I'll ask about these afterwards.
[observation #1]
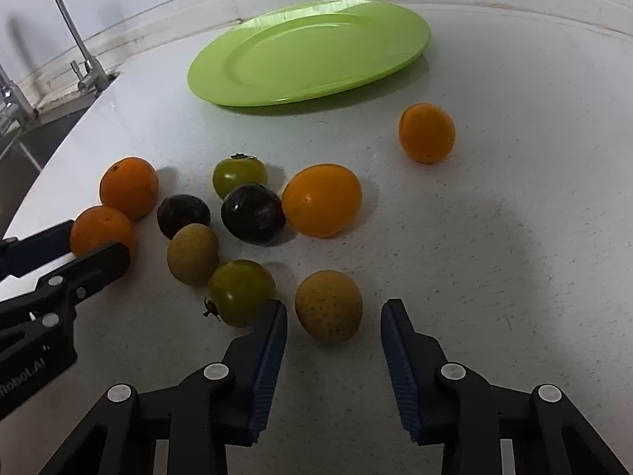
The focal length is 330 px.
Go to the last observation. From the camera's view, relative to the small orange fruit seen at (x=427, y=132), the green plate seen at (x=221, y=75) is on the left.
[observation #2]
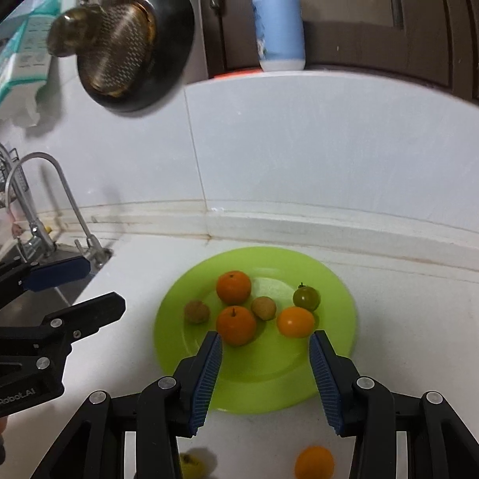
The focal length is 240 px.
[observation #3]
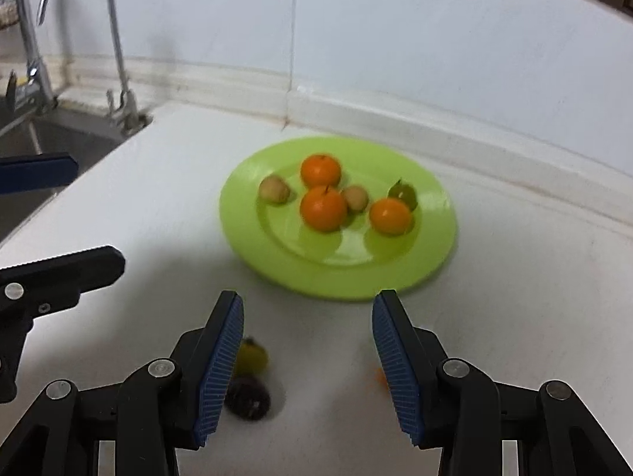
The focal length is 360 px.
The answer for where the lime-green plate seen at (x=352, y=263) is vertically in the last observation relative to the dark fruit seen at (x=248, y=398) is up.
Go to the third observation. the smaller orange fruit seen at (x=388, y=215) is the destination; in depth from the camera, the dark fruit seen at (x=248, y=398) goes farther
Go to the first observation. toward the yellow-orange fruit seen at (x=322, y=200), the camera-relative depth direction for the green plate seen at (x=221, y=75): closer
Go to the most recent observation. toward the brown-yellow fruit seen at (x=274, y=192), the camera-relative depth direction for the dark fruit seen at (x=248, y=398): farther
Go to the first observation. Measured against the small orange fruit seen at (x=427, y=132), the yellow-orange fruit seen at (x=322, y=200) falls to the left in the image.
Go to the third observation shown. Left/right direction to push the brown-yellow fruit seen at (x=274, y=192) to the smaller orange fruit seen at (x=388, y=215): right.
